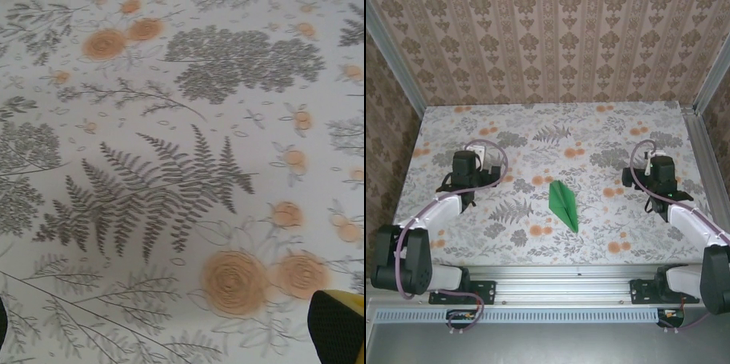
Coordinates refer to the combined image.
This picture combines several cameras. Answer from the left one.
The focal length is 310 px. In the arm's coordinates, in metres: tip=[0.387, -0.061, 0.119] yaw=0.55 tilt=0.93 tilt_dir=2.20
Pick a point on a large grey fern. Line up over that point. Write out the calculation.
Large grey fern: pixel (147, 192)
Going straight down, the gripper lands at: (175, 328)
Error right in the image ≈ -0.015 m
Error up in the image ≈ 0.092 m
Image right, in the arm's axes = (cos(yaw), sin(yaw)) = (cos(0.55), sin(0.55)) = (0.853, 0.523)
Image up, in the arm's axes = (-sin(yaw), cos(yaw)) = (-0.523, 0.853)
Move = error right × image right + error up × image up = -0.015 × (0.853, 0.523) + 0.092 × (-0.523, 0.853) = (-0.061, 0.071) m
Target = tip + move = (0.387, -0.061) + (-0.061, 0.071) = (0.326, 0.010) m
Distance to move = √((-0.061)² + 0.071²) = 0.094 m
Lined up to begin with (within 0.02 m)? 0.094 ≥ 0.02, so no
